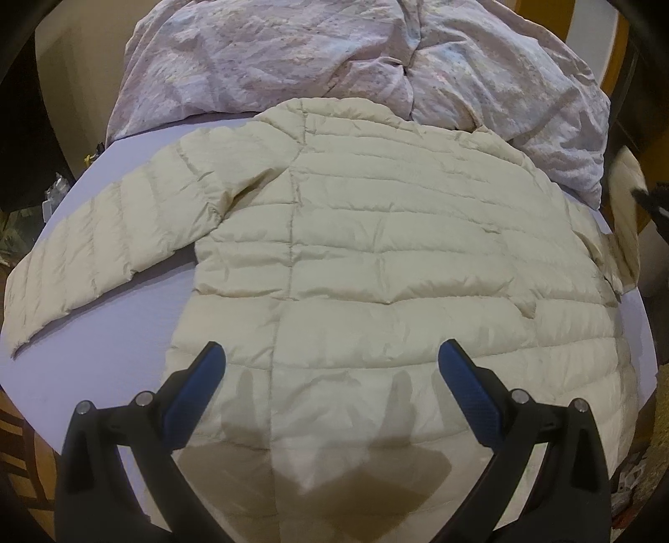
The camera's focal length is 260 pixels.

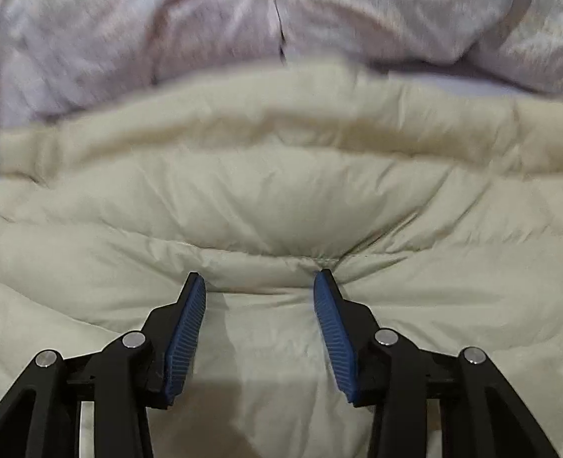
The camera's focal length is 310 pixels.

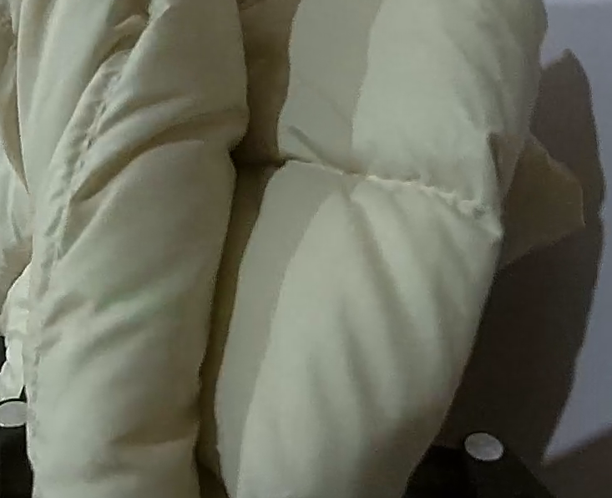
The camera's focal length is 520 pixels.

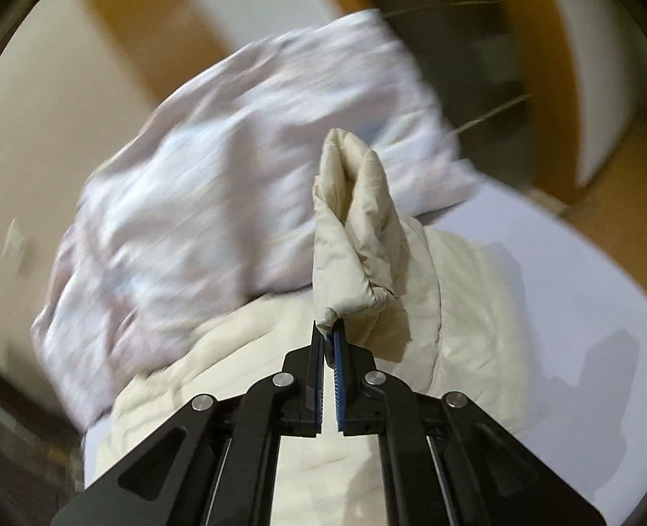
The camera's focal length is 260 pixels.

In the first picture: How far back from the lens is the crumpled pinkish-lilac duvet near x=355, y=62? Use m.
0.296 meters
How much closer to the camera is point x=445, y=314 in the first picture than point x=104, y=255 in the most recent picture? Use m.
0.210 meters
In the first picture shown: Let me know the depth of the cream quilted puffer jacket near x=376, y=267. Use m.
0.174 meters
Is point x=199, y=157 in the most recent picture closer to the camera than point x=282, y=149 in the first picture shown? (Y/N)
N
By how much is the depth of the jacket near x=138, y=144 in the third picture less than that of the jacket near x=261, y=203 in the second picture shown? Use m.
0.063 meters
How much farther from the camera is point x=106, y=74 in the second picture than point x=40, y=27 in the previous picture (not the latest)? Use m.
0.230 meters
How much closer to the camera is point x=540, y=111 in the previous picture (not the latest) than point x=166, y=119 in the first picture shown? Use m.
0.171 meters
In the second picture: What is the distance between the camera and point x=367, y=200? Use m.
0.121 meters
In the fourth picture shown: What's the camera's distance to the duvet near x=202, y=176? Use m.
0.307 meters
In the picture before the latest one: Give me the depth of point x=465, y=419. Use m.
0.145 meters
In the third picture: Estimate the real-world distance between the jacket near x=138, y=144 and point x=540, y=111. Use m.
0.138 meters
